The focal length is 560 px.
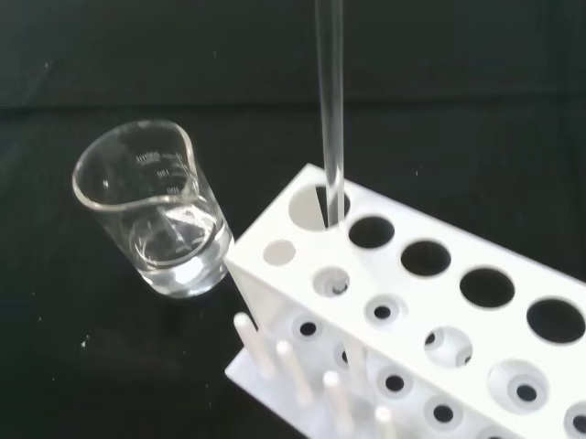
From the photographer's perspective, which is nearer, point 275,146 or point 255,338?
point 255,338

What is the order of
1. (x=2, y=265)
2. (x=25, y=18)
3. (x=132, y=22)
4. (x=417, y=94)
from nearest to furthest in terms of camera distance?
(x=2, y=265)
(x=417, y=94)
(x=132, y=22)
(x=25, y=18)

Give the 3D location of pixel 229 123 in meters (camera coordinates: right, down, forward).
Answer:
(-0.055, -0.080, 0.461)

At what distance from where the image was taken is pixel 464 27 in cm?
48.4

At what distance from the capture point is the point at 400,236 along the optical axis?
25.6cm

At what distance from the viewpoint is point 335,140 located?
21.5 cm

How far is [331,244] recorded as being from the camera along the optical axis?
26.0cm

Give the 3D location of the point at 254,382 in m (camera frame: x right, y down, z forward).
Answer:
(-0.023, 0.092, 0.316)

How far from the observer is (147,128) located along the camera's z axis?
12.87 inches

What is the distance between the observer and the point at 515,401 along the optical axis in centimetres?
28.2

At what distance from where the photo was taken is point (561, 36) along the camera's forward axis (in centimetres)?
45.5

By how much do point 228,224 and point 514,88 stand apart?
0.24 meters

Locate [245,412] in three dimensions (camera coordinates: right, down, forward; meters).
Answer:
(-0.028, 0.106, 0.311)

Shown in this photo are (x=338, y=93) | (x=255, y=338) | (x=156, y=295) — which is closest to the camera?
(x=338, y=93)

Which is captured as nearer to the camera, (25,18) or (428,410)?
(428,410)

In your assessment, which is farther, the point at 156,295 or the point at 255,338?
the point at 156,295

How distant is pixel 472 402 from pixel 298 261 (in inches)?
3.74

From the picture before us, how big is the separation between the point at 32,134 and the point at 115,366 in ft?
0.85

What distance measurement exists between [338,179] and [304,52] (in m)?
0.30

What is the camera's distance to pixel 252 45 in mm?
524

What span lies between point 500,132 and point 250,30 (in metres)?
0.26

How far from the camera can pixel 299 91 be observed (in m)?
0.47

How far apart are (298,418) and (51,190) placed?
280 millimetres
